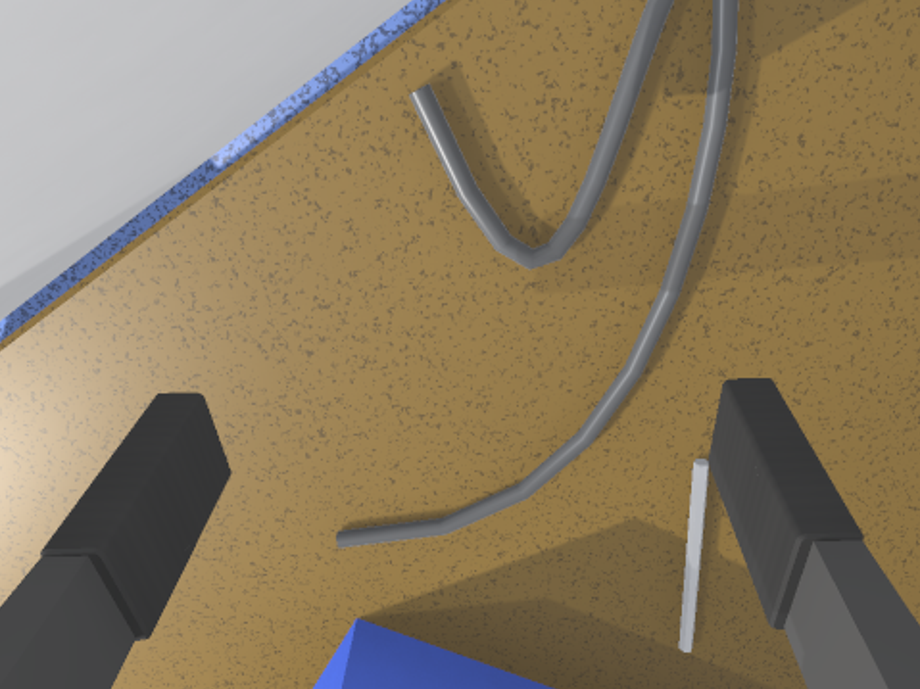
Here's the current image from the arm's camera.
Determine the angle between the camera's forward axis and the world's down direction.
25°.
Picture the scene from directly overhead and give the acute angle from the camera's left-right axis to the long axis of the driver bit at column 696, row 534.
84°.
